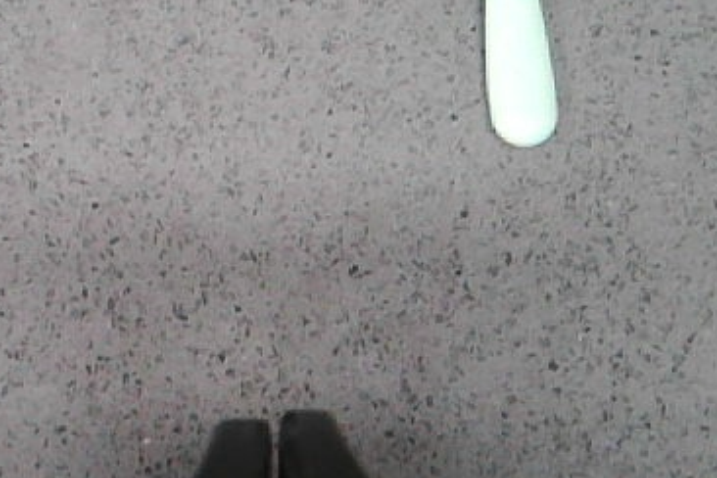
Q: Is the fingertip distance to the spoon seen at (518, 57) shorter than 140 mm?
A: no
